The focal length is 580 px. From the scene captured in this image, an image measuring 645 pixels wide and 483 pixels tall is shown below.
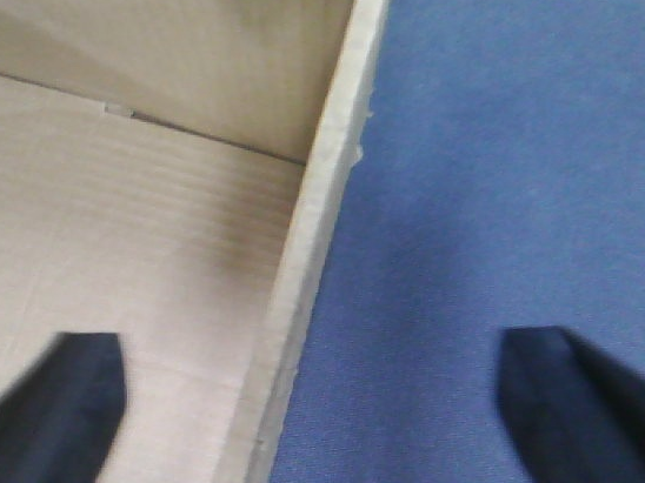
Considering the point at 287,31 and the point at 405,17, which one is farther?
the point at 405,17

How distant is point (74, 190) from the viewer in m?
0.33

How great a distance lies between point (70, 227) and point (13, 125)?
0.07m

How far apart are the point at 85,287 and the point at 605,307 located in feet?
0.94

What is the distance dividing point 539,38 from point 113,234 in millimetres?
278

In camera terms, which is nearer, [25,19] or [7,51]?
[25,19]

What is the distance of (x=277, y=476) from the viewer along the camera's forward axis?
301 millimetres

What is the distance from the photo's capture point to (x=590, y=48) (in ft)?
1.15

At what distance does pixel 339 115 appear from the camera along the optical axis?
16.3 centimetres

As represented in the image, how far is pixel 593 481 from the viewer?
73mm

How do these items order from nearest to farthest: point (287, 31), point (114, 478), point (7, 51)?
point (287, 31) → point (114, 478) → point (7, 51)

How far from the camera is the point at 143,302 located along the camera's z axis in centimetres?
32.0

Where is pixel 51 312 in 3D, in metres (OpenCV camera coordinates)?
(-0.149, 0.039, 0.319)

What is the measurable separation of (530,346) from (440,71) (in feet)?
0.92

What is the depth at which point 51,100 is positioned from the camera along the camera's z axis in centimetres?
34.2

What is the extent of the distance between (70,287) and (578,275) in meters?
0.28

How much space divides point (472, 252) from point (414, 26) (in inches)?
5.67

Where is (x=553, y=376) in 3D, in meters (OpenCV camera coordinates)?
(0.036, 0.021, 0.094)

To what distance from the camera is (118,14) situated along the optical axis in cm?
23.2

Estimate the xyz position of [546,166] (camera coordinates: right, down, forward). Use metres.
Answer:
(0.129, -0.044, 0.340)

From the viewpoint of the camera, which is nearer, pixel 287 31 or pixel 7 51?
pixel 287 31

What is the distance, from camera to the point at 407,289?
1.078 ft

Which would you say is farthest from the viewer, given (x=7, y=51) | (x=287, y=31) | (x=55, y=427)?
(x=7, y=51)
